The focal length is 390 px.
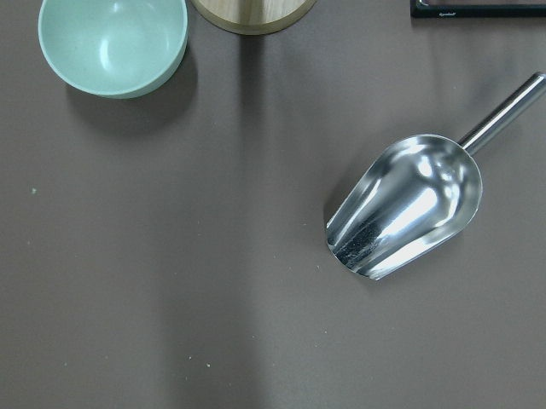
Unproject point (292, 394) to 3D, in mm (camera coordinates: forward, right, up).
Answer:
(377, 17, -183)

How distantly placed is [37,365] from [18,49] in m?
0.32

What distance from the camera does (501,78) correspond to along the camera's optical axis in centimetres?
39.6

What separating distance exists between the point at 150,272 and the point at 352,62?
292mm

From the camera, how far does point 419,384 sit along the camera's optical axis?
1.229 feet

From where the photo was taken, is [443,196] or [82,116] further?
[82,116]

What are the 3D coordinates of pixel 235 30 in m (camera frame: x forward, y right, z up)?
(0.402, -0.040, 0.177)

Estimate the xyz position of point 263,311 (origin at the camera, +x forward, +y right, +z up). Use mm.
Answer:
(383, -11, -105)

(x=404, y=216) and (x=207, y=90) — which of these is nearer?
(x=404, y=216)

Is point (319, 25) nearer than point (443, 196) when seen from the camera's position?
No

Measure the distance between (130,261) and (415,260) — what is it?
0.919ft

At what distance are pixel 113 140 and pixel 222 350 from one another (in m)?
0.24

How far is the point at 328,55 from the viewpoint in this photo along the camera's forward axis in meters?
0.40

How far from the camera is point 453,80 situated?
39.7 centimetres

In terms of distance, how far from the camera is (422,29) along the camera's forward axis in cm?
40.2

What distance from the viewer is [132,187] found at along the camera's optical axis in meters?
0.40

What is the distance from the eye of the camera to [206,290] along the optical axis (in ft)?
1.27

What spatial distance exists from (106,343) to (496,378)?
1.236 feet

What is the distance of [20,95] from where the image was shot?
1.331ft

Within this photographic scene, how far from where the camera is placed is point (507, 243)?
38.3cm

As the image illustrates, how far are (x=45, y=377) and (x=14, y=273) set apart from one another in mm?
106
